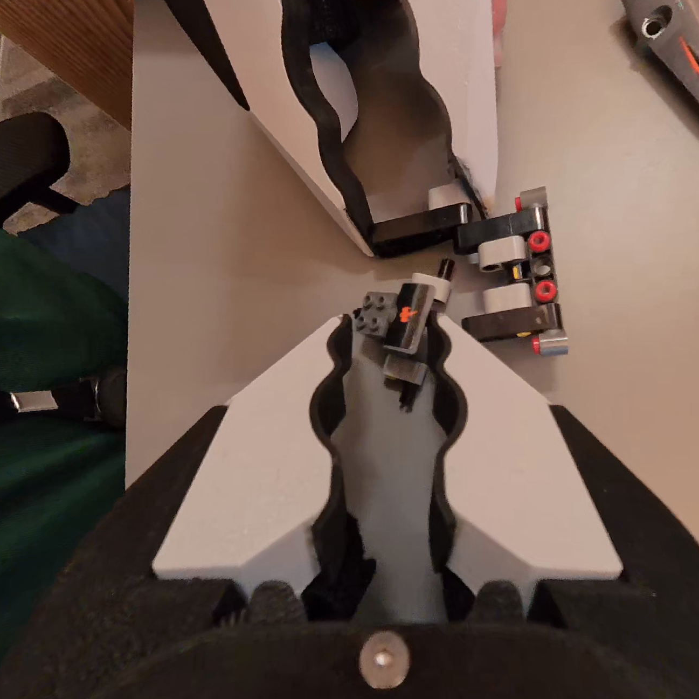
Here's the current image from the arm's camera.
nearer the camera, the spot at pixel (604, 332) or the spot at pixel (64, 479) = spot at pixel (604, 332)
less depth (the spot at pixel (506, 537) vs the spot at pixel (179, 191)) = spot at pixel (506, 537)
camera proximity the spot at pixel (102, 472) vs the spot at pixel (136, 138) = spot at pixel (102, 472)
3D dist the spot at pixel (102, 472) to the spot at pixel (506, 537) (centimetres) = 19.4
